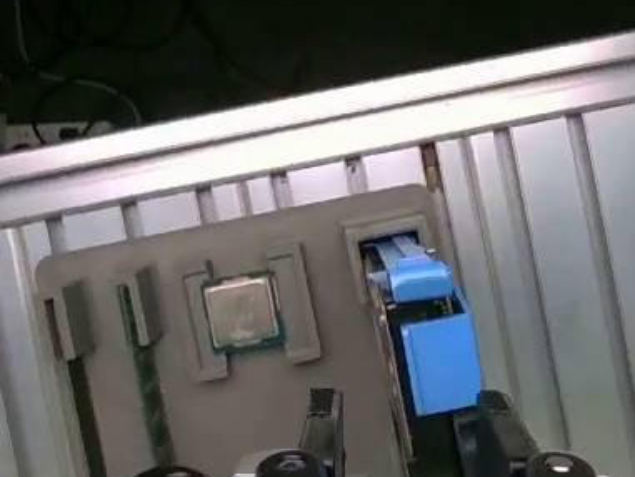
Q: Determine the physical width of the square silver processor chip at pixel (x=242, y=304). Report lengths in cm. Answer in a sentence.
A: The real width of the square silver processor chip at pixel (x=242, y=304) is roughly 3.4 centimeters.
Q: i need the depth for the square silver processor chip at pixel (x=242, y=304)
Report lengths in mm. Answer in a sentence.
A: The range from the camera to the square silver processor chip at pixel (x=242, y=304) is 326 millimeters.
